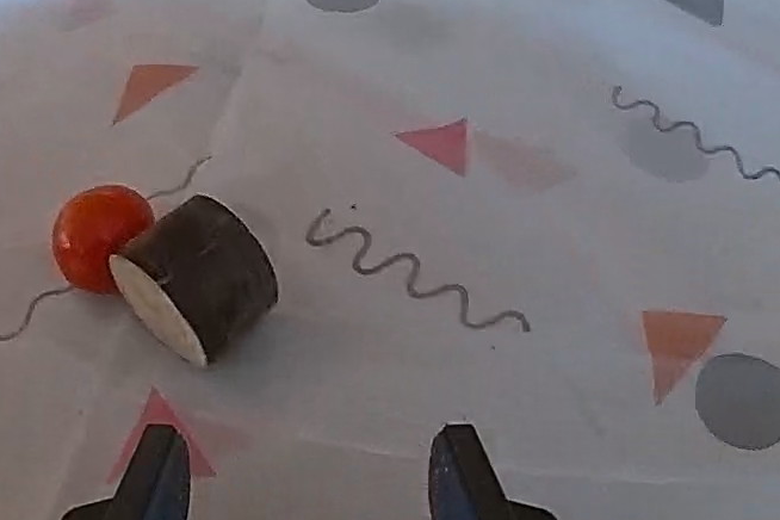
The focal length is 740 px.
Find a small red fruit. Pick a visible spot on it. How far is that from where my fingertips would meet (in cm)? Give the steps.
Where the fingertips would meet: at (311, 450), depth ≈ 12.9 cm
Small red fruit: at (100, 220), depth ≈ 18.6 cm
Ahead = object depth - fingertip depth = 18.6 - 12.9 = 5.7 cm
Right of the fingertips ≈ -5.5 cm
Down from the fingertips ≈ -4.4 cm
Distance = √(ahead² + right² + down²) = √(5.7² + (-5.5)² + (-4.4)²) = 9.1 cm
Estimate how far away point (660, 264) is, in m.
0.195
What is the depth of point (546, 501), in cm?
15.7
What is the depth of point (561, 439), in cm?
16.6
